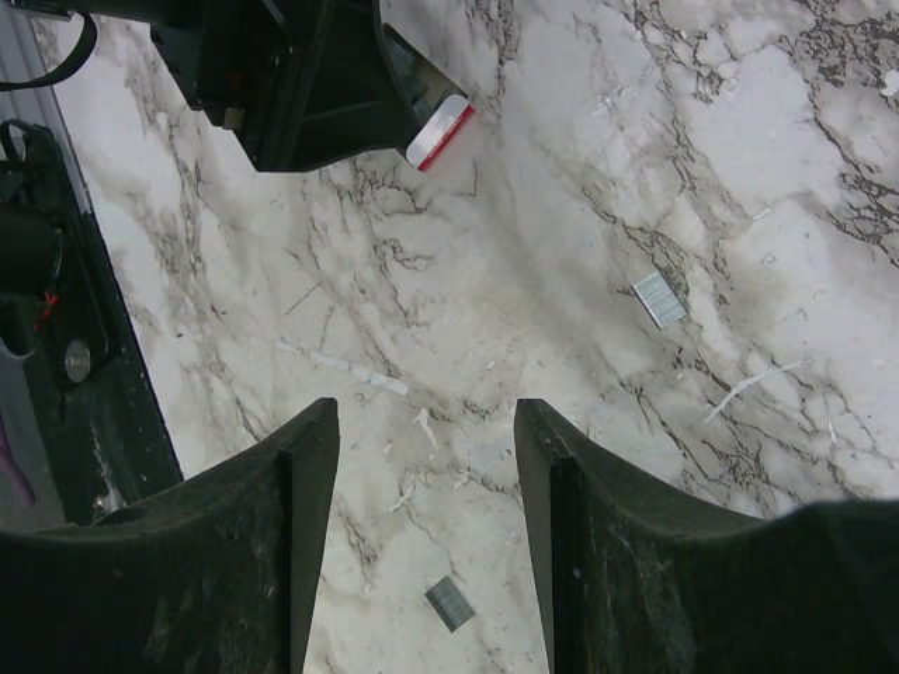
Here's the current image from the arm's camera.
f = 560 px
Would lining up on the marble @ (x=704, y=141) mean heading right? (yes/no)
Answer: yes
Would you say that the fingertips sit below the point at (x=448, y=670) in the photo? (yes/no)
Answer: no
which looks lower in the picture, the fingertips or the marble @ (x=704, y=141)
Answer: the fingertips
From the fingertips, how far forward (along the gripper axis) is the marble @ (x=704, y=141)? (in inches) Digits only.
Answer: 4.5
